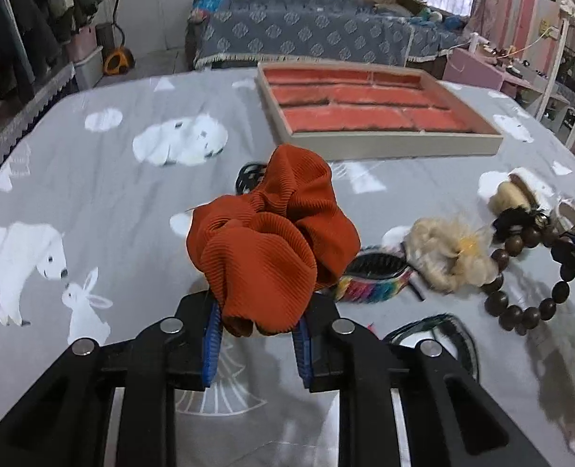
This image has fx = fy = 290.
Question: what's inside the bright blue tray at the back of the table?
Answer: the tray is reddish brown, not blue, and it looks empty

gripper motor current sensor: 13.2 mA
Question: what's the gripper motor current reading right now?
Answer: 13.2 mA

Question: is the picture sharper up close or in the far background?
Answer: sharper up close

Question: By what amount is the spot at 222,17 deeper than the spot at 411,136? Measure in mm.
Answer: Depth difference is 850 millimeters.

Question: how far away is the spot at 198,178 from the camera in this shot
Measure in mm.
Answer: Close to 268 millimeters.

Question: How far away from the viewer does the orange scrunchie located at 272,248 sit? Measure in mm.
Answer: Roughly 91 millimeters.

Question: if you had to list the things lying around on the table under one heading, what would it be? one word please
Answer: accessories

